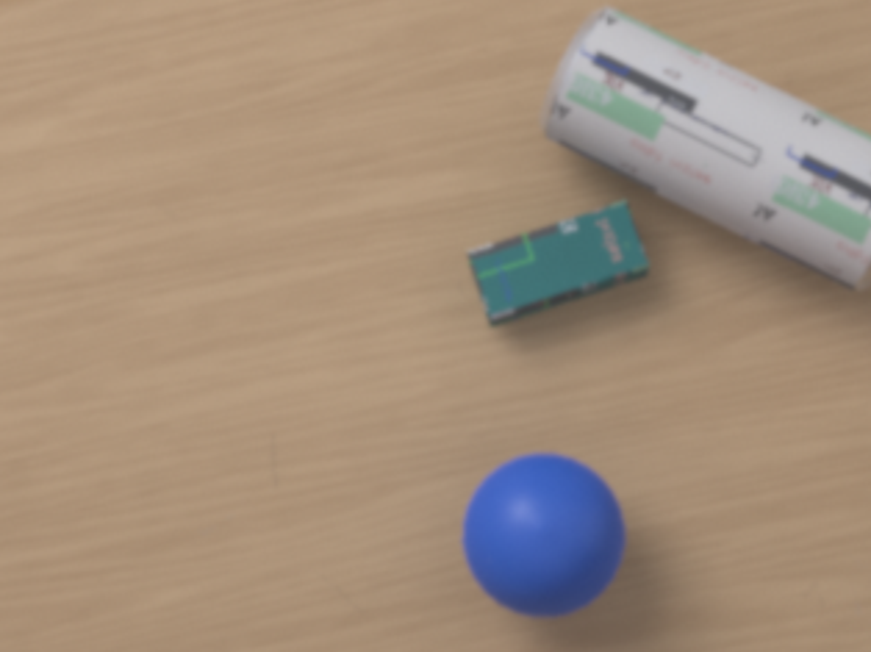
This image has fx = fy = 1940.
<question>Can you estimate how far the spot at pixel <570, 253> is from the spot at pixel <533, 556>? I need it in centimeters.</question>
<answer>11.7 centimeters</answer>
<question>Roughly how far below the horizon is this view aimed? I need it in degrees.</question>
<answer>79 deg</answer>
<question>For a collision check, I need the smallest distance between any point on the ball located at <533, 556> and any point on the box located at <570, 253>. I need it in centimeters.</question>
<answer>5.3 centimeters</answer>
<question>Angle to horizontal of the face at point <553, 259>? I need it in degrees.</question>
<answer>0 deg</answer>
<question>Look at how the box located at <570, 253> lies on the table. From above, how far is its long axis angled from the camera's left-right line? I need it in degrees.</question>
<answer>18 deg</answer>
